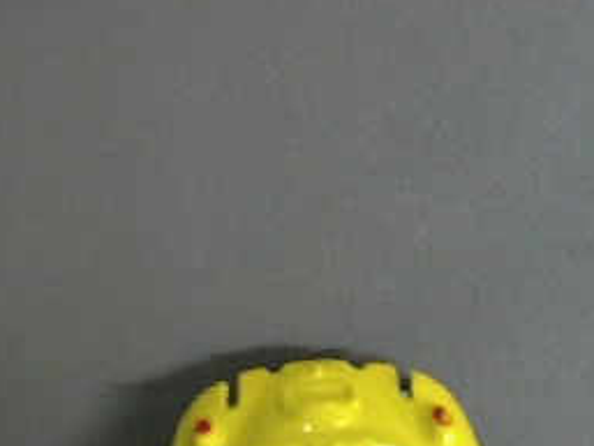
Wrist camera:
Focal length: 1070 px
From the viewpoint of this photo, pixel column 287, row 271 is 16.2 cm away.
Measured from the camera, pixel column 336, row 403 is 14.6 cm away.
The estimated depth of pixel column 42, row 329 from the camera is 16.3 cm.
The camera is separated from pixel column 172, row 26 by 16.0 cm.
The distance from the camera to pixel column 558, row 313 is 16.3 cm.
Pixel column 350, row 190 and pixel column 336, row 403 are 3.3 cm apart.
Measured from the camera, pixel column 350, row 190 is 16.2 cm away.
